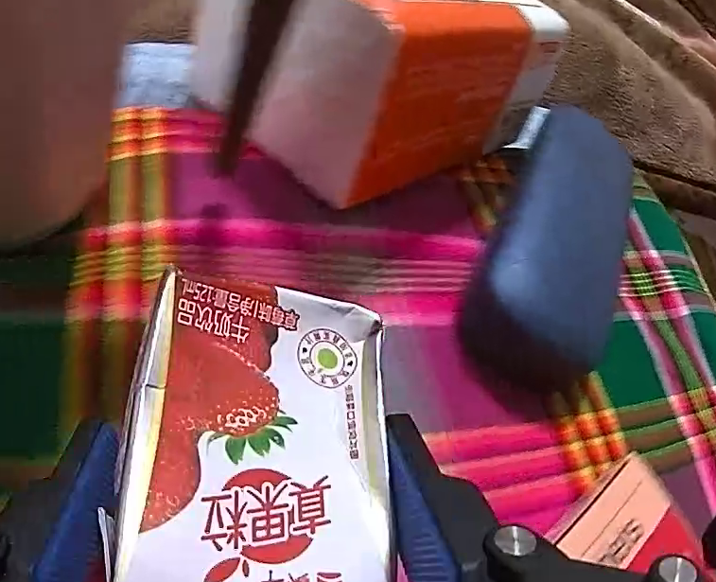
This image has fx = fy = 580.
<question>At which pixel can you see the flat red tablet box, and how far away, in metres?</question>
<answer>column 616, row 523, 0.137m</answer>
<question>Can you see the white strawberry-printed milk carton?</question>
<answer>Yes.</answer>
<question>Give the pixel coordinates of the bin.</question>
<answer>Not in this picture.</answer>
